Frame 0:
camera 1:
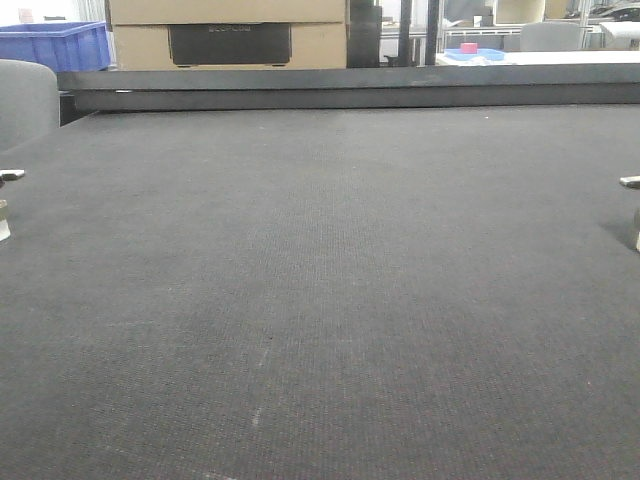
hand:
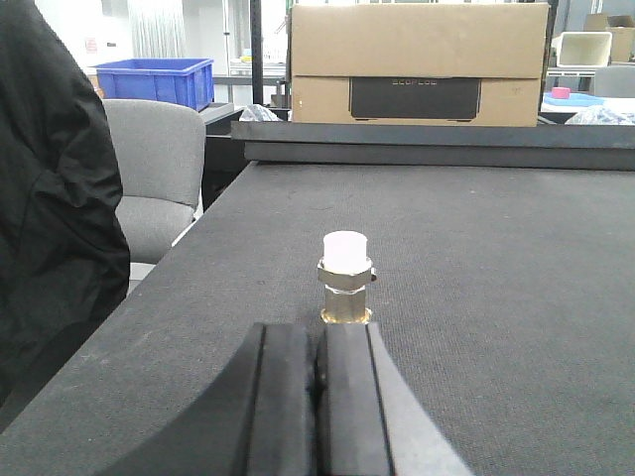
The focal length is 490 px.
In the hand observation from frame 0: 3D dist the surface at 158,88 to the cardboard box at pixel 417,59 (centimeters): 85.5
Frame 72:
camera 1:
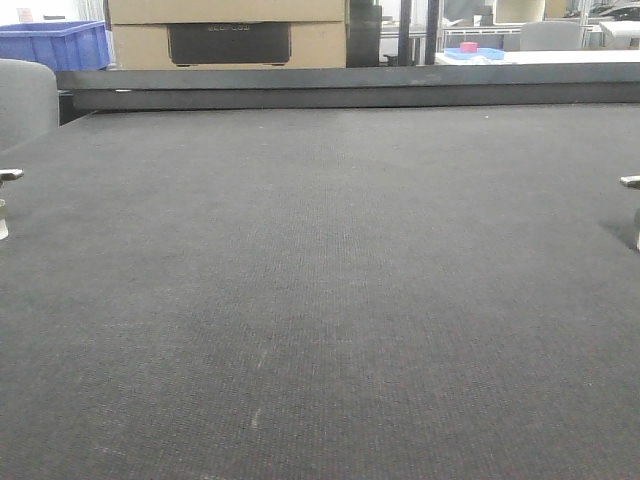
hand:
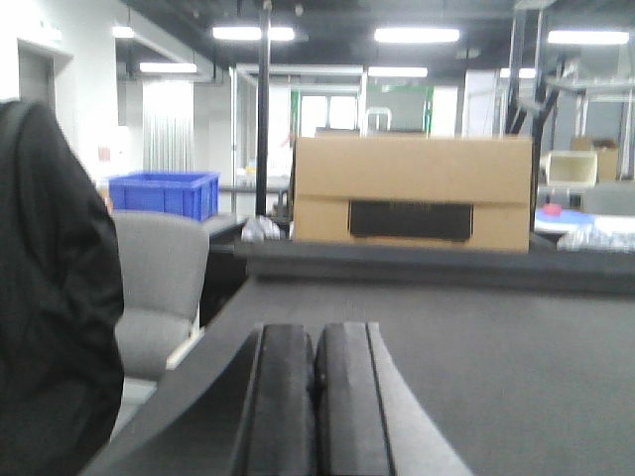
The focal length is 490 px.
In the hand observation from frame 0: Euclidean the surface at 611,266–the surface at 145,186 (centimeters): 96.1
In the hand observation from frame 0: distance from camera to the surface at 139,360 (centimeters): 37.1
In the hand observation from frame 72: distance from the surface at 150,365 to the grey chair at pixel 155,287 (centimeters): 17.6
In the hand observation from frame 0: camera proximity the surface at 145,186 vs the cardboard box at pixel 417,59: cardboard box at pixel 417,59
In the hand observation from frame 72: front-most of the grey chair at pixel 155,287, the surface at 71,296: surface at 71,296
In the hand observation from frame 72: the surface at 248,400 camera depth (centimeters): 8.1
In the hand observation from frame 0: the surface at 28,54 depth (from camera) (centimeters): 61.8
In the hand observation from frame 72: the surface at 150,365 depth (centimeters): 111.4
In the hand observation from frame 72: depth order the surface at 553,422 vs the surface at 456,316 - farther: surface at 456,316
